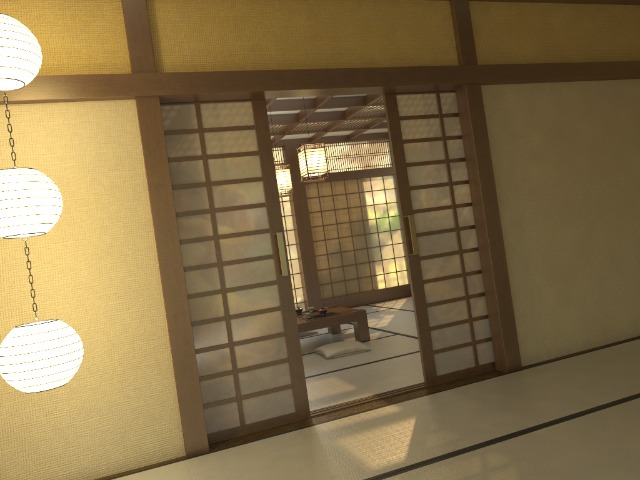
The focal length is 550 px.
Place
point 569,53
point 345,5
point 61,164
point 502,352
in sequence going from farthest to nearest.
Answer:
point 569,53
point 502,352
point 345,5
point 61,164

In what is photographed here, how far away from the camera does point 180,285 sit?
343 cm

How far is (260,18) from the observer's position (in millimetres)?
3757

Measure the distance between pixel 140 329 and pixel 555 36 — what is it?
4006 millimetres

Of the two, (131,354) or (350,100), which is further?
(350,100)

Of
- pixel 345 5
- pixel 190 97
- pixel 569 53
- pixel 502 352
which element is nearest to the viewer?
pixel 190 97

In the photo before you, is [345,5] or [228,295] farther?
[345,5]

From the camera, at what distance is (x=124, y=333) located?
3.35 meters

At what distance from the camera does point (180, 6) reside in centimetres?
357

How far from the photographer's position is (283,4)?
12.5 feet

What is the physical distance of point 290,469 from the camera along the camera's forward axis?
295 cm

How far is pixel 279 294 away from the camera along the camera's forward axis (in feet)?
12.5

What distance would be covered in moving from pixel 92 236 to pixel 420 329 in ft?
7.86

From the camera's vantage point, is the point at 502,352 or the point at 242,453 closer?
the point at 242,453

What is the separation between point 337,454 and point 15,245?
2.17 m

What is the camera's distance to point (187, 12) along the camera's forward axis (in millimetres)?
3586

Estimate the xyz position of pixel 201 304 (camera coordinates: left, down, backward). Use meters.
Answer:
(0.78, 0.42, -3.64)

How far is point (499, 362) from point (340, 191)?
5.79m

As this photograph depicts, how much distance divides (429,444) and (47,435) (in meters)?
2.16

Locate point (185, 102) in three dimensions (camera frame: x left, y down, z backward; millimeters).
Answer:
(892, -912, -3670)

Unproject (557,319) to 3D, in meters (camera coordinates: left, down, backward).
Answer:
(-1.92, 0.64, -4.48)

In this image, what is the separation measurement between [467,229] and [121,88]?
272cm

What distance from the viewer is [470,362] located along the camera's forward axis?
14.2 ft
